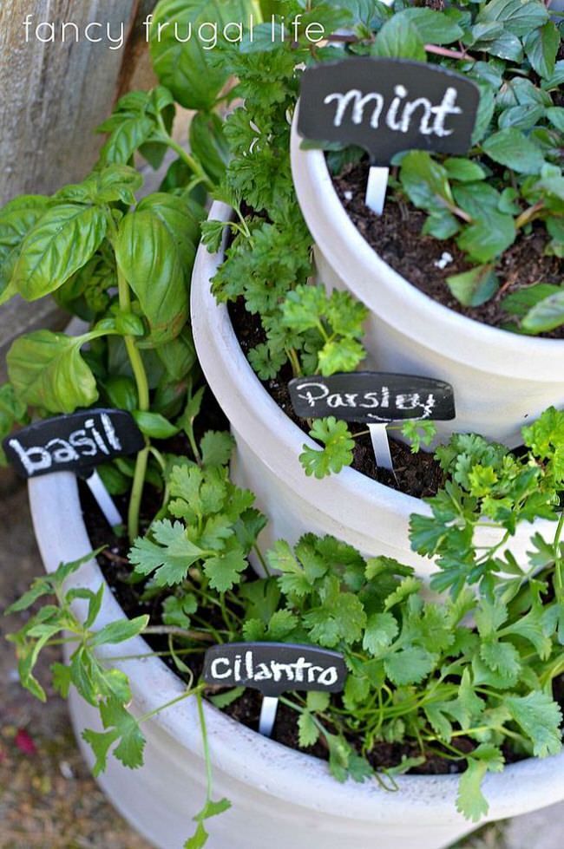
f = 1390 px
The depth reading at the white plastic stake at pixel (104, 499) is 0.997m.
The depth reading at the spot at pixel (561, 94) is 0.817m.
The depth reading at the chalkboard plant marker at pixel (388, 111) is 0.723m.
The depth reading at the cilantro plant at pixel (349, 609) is 0.840m.
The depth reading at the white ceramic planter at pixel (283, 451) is 0.811m.
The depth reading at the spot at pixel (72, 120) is 1.021m.
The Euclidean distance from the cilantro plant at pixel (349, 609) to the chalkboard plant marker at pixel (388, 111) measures 0.299m.
